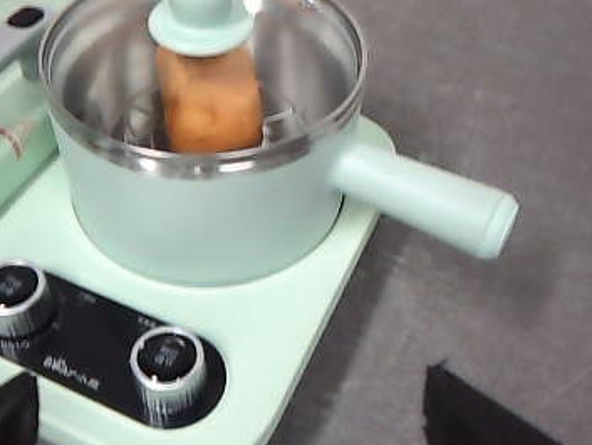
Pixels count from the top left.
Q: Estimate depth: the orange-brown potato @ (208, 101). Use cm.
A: 35.6 cm
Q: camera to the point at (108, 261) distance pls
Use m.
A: 0.385 m
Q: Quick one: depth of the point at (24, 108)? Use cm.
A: 41.0 cm
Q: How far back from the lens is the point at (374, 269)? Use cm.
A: 46.3 cm
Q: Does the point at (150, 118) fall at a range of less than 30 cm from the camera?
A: no
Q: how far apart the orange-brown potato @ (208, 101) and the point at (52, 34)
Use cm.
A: 8.7 cm
